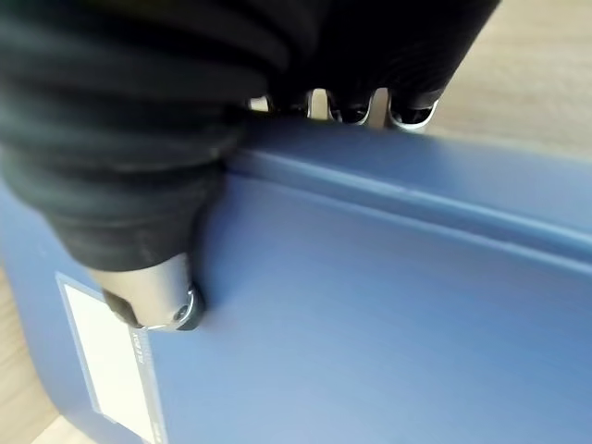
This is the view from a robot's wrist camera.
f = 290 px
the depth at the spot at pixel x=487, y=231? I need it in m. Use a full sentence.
From where the picture was taken, the spot at pixel x=487, y=231 is about 0.057 m away.

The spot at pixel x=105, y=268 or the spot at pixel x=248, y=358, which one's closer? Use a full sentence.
Between the spot at pixel x=248, y=358 and the spot at pixel x=105, y=268, the one that comes first in depth is the spot at pixel x=105, y=268.

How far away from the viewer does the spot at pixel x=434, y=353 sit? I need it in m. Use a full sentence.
The distance from the camera to the spot at pixel x=434, y=353 is 0.072 m.

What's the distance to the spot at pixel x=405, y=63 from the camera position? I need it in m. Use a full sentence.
The distance from the camera to the spot at pixel x=405, y=63 is 0.074 m.

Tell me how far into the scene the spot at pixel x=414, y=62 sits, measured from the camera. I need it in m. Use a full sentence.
The spot at pixel x=414, y=62 lies at roughly 0.075 m from the camera.

